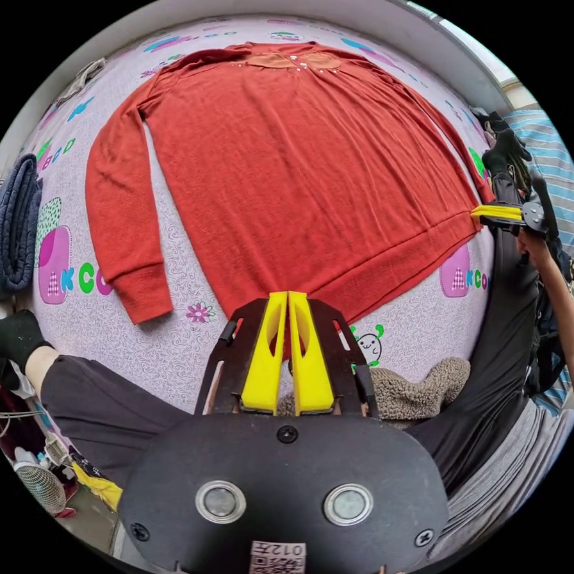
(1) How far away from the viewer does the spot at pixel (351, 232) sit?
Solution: 18.0 cm
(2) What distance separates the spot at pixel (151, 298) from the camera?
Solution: 14.0 cm
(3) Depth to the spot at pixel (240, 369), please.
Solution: 7.0 cm
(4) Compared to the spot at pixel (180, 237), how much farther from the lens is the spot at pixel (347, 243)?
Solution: 2.6 cm
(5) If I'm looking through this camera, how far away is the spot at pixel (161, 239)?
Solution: 15.0 cm
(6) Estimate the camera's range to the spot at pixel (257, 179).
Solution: 16.4 cm
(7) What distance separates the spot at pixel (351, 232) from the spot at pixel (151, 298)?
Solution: 20.9 cm
